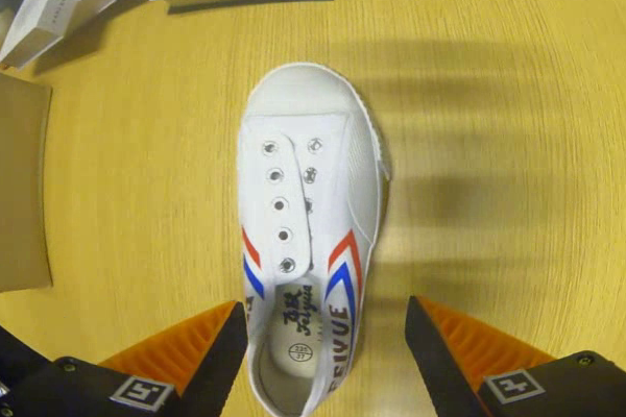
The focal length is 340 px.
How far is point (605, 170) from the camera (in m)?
0.193
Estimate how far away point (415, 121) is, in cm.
22.7
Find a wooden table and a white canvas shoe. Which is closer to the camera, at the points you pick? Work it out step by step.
Wooden table: at (564, 180), depth ≈ 20.0 cm
White canvas shoe: at (306, 222), depth ≈ 17.6 cm
Compare the depths: 17.6 < 20.0
Closer: white canvas shoe
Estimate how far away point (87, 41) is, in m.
0.312
